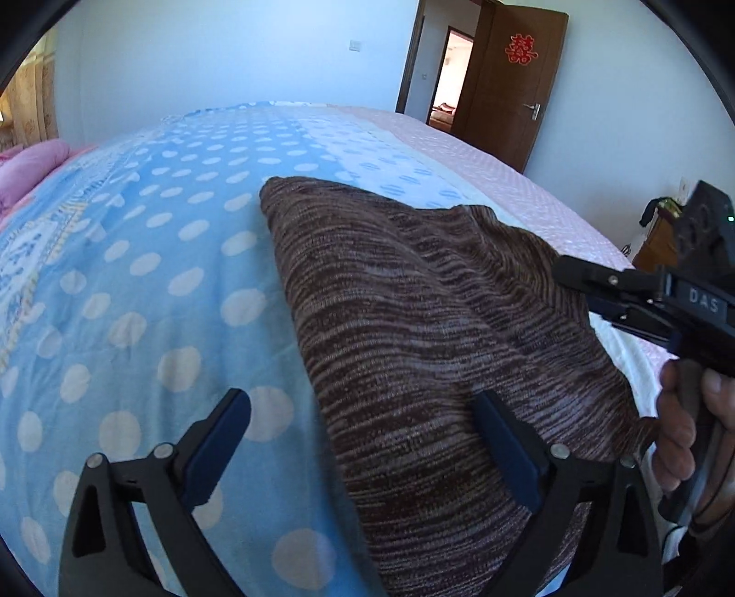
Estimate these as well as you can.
the depth at the spot at column 572, row 217?
Options: 466 mm | 680 mm
Answer: 466 mm
I want to know how far the spot at column 201, row 230 is from the spot at column 231, row 374.
Options: 155 mm | 257 mm | 708 mm | 427 mm
Answer: 155 mm
What's the straight distance from the spot at column 228, row 424 over to the spot at column 572, row 217?
Options: 3313 mm | 694 mm | 1516 mm
Answer: 694 mm
How far away from the viewer does the spot at column 542, row 132 sit?
Options: 1511 mm | 2272 mm
Answer: 1511 mm
Which is farther away in this picture, the spot at column 228, row 424 or the spot at column 201, row 230?
Options: the spot at column 201, row 230 | the spot at column 228, row 424
Answer: the spot at column 201, row 230
distance from camera to the spot at column 231, row 374?
Options: 252 mm | 72 mm | 135 mm
Answer: 135 mm
From the camera's point of view, is the spot at column 309, row 495 more than 50 mm away?
Options: Yes | No
Answer: Yes
What's the depth to the spot at column 531, row 141?
Options: 1609 mm | 2478 mm
Answer: 1609 mm
